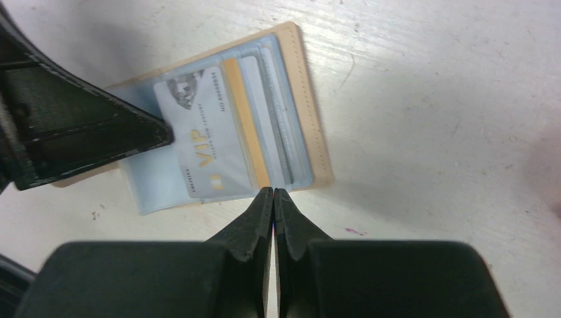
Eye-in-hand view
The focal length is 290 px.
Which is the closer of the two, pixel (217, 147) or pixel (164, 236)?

pixel (217, 147)

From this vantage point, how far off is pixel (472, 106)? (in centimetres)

16

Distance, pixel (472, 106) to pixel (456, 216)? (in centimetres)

7

